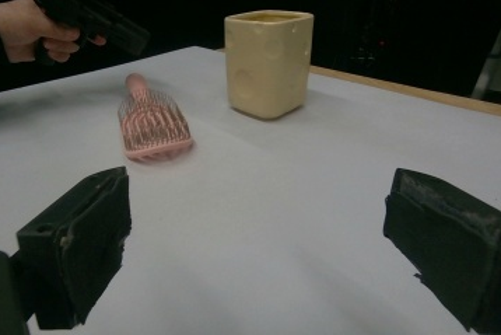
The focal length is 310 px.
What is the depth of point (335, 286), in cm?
18.0
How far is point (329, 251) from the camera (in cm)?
20.1
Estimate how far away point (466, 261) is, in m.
0.066
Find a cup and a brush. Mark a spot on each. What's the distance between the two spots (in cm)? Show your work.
Cup: pixel (270, 62), depth ≈ 32.1 cm
Brush: pixel (150, 125), depth ≈ 33.7 cm
Gap across the image ≈ 14.6 cm
Depth gap = 33.7 - 32.1 = 1.6 cm
Total distance = √(gap across the image² + depth gap²) = √(14.6² + 1.6²) = 14.7 cm
